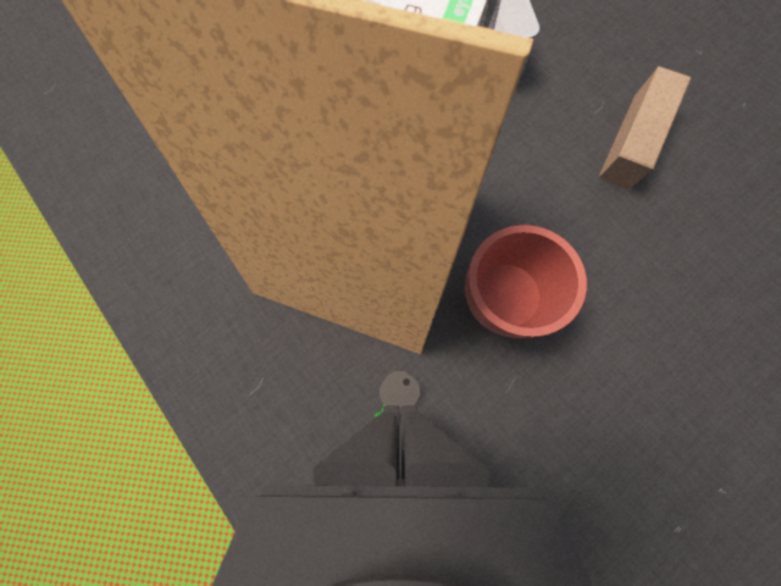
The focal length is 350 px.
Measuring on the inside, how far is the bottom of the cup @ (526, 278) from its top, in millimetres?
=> about 36mm
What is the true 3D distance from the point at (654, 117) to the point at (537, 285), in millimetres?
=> about 112mm
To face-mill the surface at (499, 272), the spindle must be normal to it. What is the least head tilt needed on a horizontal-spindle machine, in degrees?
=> about 89°
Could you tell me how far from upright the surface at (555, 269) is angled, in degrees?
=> about 6°
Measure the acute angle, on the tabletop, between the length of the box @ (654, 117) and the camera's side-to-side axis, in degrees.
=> about 62°
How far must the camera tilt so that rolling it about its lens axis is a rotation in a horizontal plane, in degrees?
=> about 13°
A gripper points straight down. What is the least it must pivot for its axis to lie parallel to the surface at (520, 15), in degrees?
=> about 0°
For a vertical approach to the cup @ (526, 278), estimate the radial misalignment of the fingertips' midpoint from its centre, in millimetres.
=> about 88mm
